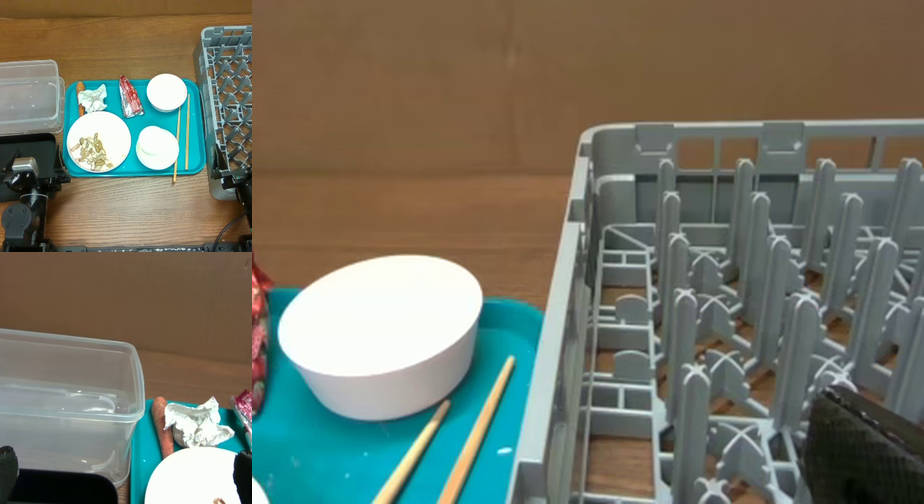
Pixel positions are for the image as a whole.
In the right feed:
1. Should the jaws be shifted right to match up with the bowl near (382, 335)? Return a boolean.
False
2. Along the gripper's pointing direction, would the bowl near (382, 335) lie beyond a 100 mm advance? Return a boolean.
True
